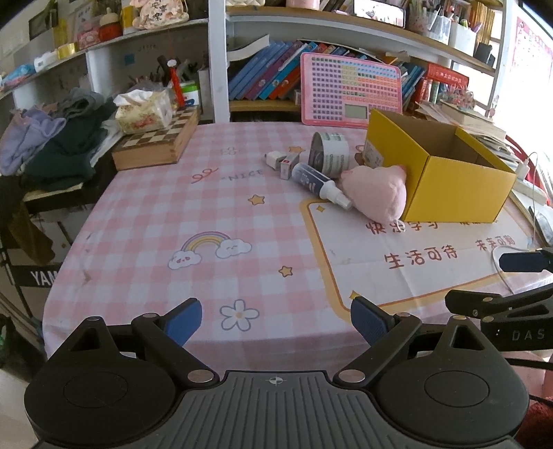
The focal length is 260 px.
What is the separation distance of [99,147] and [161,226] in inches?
12.76

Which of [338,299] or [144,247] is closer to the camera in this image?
[338,299]

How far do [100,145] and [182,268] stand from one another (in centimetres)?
41.5

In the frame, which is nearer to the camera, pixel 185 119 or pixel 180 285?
pixel 180 285

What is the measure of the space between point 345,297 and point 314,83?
0.596m

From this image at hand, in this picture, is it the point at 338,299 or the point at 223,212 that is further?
the point at 223,212

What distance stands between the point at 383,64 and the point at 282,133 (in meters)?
0.406

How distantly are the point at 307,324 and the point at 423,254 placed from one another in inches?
8.02

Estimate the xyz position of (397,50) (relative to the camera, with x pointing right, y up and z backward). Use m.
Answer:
(0.447, 0.703, -0.698)

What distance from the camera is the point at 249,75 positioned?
64.6cm

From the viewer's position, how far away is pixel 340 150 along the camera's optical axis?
1.293 ft

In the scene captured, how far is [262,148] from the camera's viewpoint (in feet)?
1.762

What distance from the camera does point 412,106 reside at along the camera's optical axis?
726mm

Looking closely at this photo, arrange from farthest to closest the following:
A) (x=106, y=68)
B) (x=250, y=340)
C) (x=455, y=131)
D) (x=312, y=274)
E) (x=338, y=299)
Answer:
(x=106, y=68) > (x=455, y=131) > (x=312, y=274) > (x=338, y=299) > (x=250, y=340)

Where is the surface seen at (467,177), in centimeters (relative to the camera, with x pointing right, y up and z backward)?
(29.5, 9.5, -31.4)

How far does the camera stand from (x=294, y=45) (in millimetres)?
592

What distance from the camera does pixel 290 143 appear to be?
22.08 inches

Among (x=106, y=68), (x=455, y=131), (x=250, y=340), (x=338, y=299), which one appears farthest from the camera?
(x=106, y=68)

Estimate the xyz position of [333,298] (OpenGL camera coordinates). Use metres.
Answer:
(0.061, -0.066, -0.277)

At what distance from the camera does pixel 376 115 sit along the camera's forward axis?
0.433 metres

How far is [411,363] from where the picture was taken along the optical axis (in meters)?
0.061

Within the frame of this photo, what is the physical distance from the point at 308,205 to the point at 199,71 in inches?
21.55

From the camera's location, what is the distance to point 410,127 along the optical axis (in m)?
0.469
